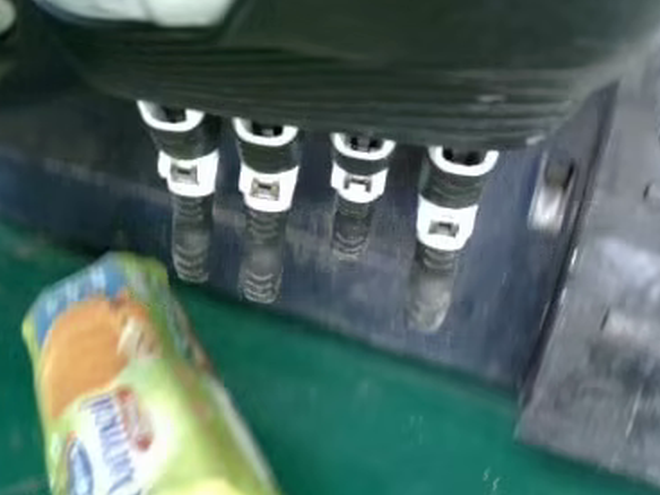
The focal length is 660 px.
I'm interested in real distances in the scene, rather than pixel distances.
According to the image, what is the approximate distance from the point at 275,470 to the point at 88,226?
0.574ft

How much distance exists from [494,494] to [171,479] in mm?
129

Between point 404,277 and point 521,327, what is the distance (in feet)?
0.17

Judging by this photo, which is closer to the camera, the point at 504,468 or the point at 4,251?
the point at 504,468

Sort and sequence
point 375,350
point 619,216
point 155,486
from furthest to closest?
1. point 375,350
2. point 619,216
3. point 155,486

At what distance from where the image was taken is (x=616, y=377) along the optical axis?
207mm

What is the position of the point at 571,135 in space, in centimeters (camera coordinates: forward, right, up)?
(21.4, 8.3, 3.8)

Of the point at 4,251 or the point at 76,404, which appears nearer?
the point at 76,404

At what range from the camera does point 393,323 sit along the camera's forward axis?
0.907 ft

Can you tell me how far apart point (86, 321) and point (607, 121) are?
0.17 meters

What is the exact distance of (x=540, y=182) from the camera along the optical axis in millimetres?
227

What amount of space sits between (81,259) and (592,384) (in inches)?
9.82

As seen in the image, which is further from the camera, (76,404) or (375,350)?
(375,350)

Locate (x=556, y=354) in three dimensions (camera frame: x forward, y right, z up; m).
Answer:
(0.213, 0.077, -0.036)

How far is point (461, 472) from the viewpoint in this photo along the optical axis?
0.23 metres

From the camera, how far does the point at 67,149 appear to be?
0.31 m

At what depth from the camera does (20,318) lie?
27.1 centimetres

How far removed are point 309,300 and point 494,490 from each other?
11.6cm

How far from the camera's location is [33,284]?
0.971 feet

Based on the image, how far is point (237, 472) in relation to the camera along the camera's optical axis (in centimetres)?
14.7

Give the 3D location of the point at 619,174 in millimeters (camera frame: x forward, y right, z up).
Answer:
(185, 87, 22)

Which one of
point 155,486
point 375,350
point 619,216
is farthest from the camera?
point 375,350

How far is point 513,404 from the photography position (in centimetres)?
26.3
